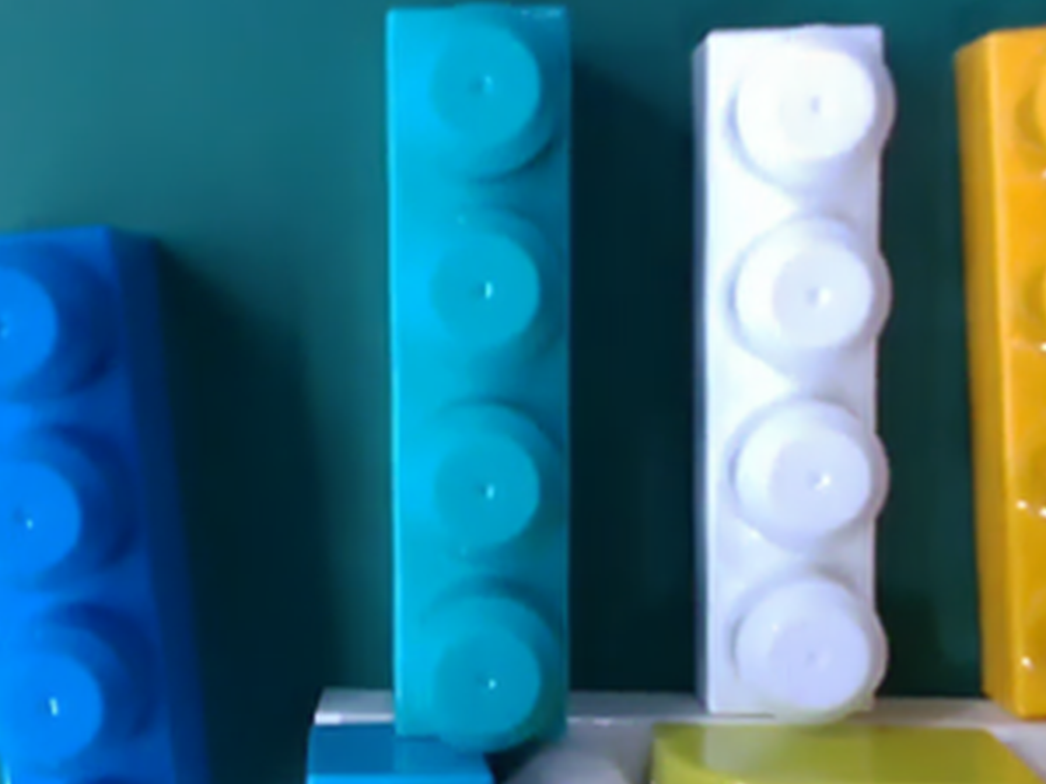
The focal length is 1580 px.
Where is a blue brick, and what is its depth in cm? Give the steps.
Location: (474, 57)
Edge pixels: (393, 378), (568, 378)
Span in the image = 568 - 393 = 175 px
Real span ≈ 3.0 cm
Distance = focal length × real span / span in the image = 1580 × 3.0 / 175 = 27.1 cm
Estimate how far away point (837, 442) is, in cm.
27.6
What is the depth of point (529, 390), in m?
0.27
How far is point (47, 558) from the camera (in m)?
0.26
